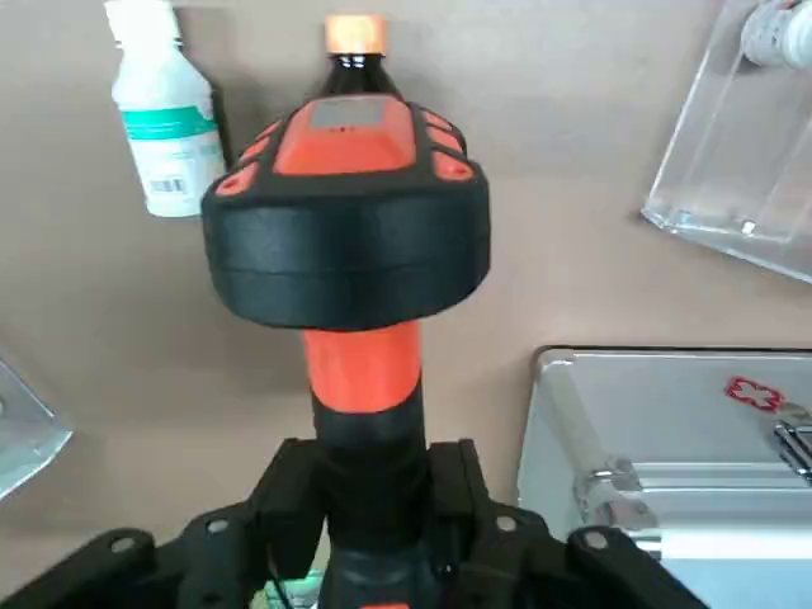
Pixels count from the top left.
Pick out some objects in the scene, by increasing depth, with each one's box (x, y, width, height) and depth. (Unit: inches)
- dark bottle: [320, 15, 82, 83], 8.9 in
- white plastic bottle: [105, 0, 120, 217], 9.1 in
- silver metal case: [518, 349, 294, 259], 10.1 in
- clear plastic container: [643, 0, 169, 283], 11.3 in
- clear plastic container: [0, 359, 71, 141], 15.0 in

